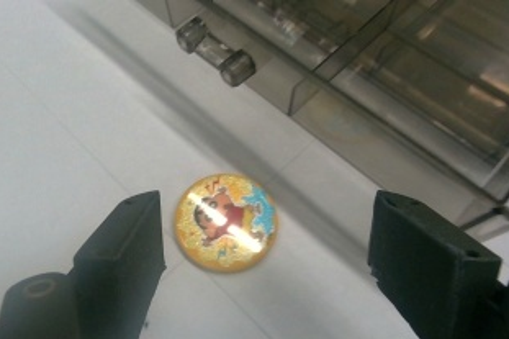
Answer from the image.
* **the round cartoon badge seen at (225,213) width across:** 4 centimetres.
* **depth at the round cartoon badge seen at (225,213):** 15 centimetres.
